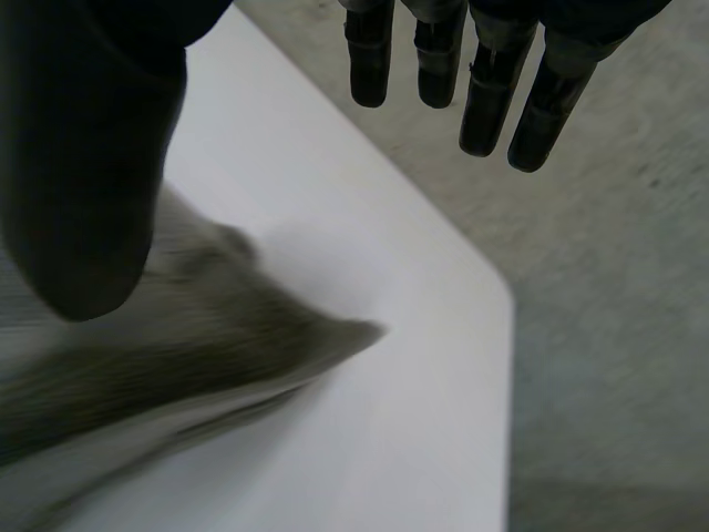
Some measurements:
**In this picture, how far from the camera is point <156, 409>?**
roughly 19.8 centimeters

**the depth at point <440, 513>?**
roughly 27.7 centimeters

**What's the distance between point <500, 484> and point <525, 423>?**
roughly 41.1 centimeters

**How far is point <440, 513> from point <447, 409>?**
roughly 8.2 centimeters

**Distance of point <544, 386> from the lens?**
roughly 66.2 centimeters

